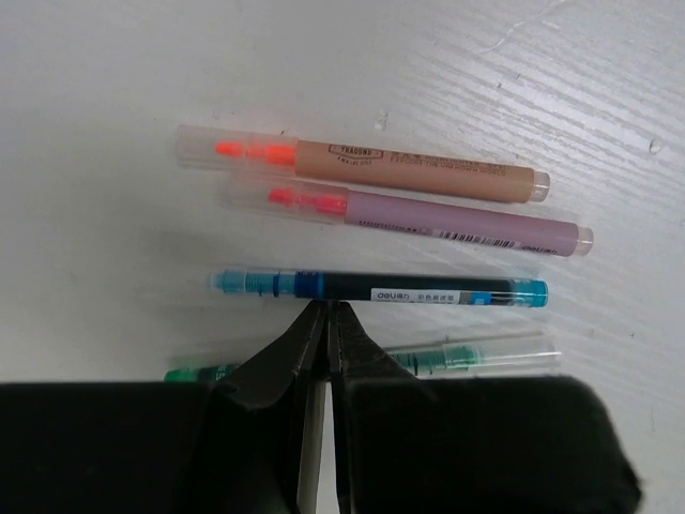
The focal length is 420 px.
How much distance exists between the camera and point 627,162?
0.136m

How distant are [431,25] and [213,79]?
2.84 inches

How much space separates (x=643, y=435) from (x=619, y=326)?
46 mm

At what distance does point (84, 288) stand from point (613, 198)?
0.620ft

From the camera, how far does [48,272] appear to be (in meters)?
0.152

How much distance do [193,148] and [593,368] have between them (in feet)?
0.525

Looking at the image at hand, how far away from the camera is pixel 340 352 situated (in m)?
0.095

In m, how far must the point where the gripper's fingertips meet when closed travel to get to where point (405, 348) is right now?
0.031

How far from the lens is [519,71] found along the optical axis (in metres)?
0.132

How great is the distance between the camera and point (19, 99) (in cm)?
14.0

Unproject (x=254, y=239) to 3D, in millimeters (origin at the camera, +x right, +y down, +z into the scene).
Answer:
(-32, -8, 146)

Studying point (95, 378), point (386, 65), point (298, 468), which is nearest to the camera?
point (298, 468)

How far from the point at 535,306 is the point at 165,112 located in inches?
5.58

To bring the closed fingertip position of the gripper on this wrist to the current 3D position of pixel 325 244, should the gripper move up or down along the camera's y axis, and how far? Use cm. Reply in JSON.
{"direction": "up", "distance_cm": 2.3}

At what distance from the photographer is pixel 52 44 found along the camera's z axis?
0.445 feet

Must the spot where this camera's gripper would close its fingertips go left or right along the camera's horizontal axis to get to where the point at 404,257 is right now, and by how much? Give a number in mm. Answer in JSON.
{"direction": "right", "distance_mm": 26}

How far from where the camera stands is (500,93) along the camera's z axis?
134mm

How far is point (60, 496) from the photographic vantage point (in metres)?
0.029

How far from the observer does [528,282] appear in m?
0.144

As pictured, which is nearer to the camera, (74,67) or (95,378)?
(74,67)

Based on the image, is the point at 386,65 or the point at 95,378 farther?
the point at 95,378

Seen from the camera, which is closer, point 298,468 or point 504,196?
point 298,468

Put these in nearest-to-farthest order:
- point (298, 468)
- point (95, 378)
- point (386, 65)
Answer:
1. point (298, 468)
2. point (386, 65)
3. point (95, 378)

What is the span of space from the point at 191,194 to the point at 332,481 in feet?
0.401

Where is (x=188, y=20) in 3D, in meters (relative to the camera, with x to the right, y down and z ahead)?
(-0.050, -0.077, 0.133)

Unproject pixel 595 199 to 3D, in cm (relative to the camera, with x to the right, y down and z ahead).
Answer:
(8.4, -2.1, 13.9)

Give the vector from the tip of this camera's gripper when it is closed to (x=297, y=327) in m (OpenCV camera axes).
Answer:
(-0.007, 0.001, -0.037)
